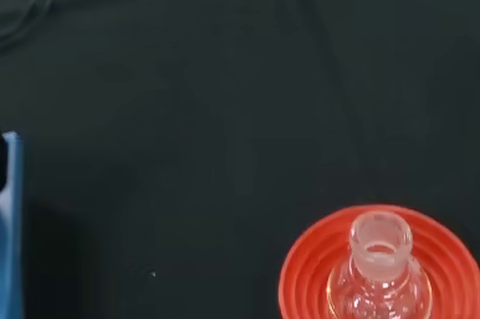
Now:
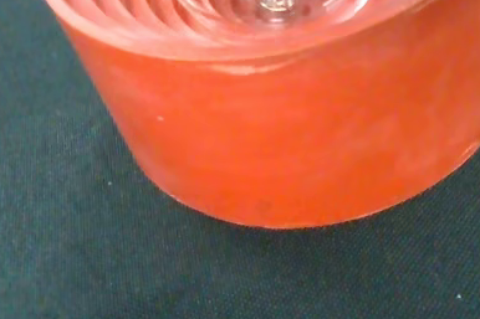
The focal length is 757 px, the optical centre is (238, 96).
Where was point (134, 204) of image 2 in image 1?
out of view
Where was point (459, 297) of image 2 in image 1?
out of view
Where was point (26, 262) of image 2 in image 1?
out of view
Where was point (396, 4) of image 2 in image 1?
out of view
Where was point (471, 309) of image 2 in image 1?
out of view
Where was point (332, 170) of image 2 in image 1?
out of view
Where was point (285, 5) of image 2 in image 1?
out of view
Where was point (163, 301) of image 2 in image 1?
out of view
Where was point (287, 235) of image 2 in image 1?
out of view
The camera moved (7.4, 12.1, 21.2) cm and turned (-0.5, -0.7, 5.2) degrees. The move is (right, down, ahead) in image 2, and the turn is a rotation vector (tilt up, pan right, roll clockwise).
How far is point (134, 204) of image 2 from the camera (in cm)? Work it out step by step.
Same point in image 1: out of view, so can't triangulate
Estimated depth ≈ 16.9 cm
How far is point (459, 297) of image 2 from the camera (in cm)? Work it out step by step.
Same point in image 1: out of view, so can't triangulate
Estimated depth ≈ 13.7 cm
